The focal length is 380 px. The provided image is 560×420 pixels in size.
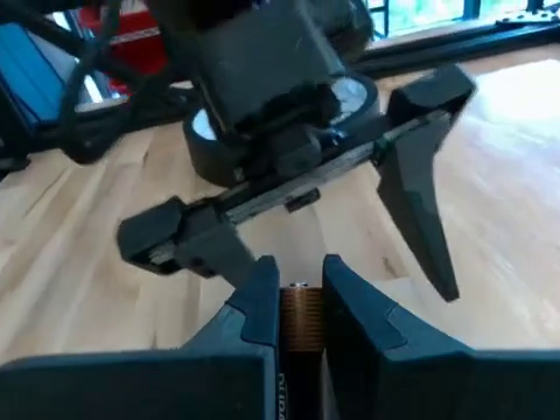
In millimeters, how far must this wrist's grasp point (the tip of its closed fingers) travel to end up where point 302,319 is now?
18

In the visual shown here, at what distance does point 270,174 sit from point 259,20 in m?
0.07

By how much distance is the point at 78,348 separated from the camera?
0.23 metres

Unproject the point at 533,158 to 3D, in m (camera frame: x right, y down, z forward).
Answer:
(0.202, -0.041, 0.305)

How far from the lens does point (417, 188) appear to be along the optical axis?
17.6 cm

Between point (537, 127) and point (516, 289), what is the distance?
20.3cm

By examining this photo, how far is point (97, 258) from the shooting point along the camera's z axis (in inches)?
11.66

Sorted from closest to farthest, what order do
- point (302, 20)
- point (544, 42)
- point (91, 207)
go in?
point (302, 20) → point (91, 207) → point (544, 42)

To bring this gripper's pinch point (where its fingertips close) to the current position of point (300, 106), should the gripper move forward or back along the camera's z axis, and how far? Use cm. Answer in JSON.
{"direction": "forward", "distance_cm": 5.4}

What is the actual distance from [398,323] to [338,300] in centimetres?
1.6

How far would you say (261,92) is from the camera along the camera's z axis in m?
0.13

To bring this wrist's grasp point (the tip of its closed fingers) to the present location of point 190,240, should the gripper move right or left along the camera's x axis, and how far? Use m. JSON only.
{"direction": "left", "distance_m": 0.048}

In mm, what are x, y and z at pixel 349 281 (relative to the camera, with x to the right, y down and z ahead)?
(16, 16, 87)

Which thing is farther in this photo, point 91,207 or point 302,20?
point 91,207

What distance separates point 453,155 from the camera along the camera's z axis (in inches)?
12.94

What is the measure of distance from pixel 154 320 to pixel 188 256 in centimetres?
8.9

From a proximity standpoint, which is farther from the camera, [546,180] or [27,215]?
[27,215]

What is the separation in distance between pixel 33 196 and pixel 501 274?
43.8 cm

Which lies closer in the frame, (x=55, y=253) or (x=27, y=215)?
(x=55, y=253)

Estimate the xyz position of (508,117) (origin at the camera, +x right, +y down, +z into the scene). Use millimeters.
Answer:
(218, -89, 367)

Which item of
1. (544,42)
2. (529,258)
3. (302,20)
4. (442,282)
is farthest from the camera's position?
(544,42)

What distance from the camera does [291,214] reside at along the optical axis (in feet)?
0.98

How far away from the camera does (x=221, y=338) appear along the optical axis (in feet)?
0.20

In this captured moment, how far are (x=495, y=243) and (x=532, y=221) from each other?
0.03m

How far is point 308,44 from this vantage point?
5.15 inches

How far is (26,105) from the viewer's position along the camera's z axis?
505mm

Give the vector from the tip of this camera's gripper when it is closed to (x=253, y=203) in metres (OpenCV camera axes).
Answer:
(-0.021, -0.022, 0.081)
